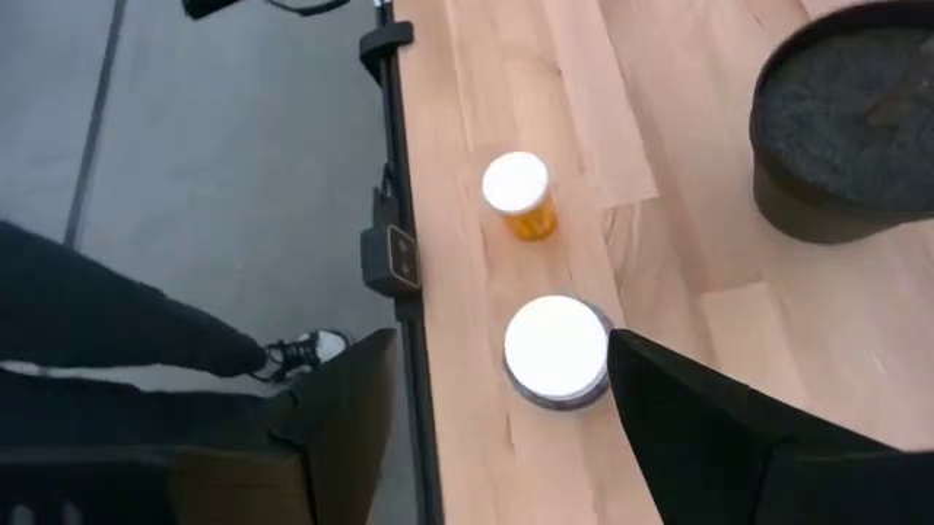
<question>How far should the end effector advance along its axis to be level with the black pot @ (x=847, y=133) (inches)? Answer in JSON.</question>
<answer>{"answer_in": 6.2}</answer>
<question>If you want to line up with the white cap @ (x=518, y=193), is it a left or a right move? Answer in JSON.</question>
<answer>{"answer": "right"}</answer>
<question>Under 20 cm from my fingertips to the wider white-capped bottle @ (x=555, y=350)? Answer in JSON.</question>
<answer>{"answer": true}</answer>
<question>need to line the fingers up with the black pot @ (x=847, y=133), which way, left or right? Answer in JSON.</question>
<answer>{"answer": "right"}</answer>
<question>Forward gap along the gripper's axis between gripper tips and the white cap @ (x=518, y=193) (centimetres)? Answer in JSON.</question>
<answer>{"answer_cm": 21.7}</answer>
